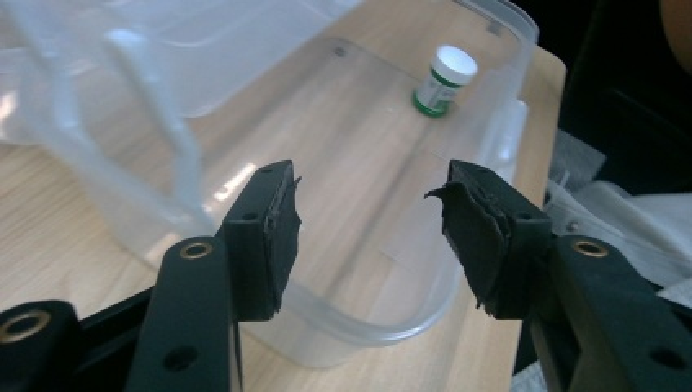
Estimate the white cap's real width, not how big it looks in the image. Approximately 3.8 cm.
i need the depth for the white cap 31.2 cm.
